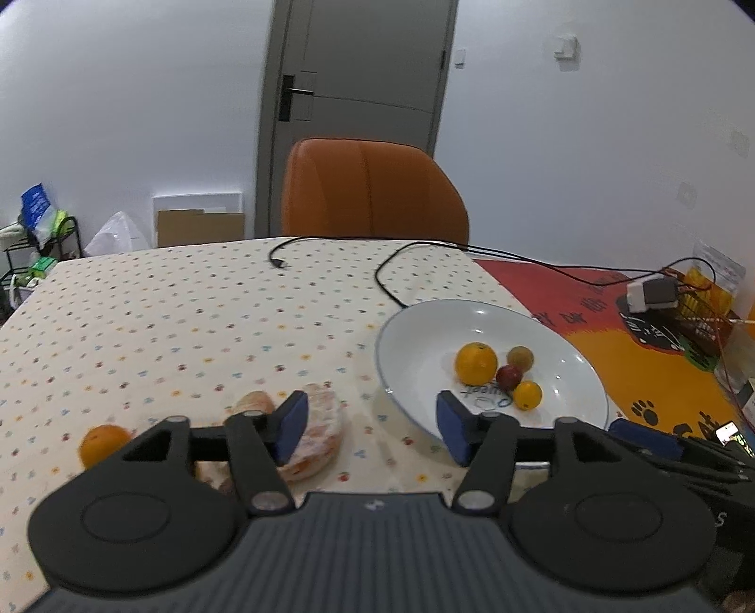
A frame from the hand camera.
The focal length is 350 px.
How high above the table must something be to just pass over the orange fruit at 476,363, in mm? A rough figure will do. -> ~39 mm.
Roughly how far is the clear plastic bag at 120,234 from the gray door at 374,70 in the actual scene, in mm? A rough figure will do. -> ~1419 mm.
